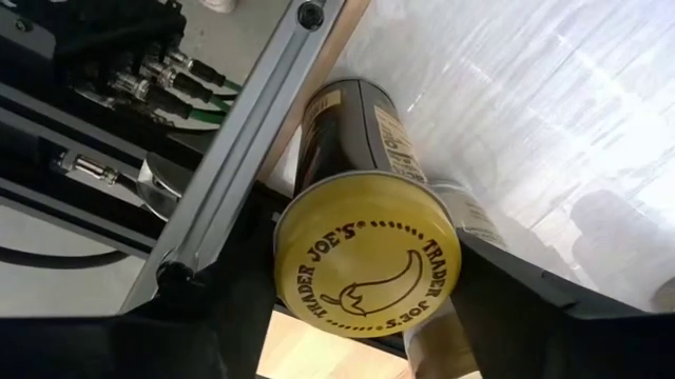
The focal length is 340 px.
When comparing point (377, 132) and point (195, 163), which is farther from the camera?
point (195, 163)

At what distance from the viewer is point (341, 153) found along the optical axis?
0.10m

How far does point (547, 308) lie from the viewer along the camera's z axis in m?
0.06

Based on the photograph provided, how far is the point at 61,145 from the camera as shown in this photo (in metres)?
0.17

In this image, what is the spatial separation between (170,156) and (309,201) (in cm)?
12.6

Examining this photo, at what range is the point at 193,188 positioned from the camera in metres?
0.12

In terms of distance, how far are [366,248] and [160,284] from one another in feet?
0.24

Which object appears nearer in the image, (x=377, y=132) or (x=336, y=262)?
(x=336, y=262)

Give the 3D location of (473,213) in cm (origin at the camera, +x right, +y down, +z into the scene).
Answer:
(7.0, 1.3, 17.5)

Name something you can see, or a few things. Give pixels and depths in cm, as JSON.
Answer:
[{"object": "yellow-tan lid", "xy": [364, 258], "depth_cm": 8.5}]

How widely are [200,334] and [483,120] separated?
0.17 meters

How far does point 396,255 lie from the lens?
0.278 ft

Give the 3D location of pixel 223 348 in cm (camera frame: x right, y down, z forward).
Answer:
(-2.1, 3.0, 6.4)

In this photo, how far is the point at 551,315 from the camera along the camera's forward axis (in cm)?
6.1

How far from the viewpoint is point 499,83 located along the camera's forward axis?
173mm

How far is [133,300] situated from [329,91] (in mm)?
117

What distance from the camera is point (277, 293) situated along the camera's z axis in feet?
0.31

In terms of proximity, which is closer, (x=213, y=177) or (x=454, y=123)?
(x=213, y=177)
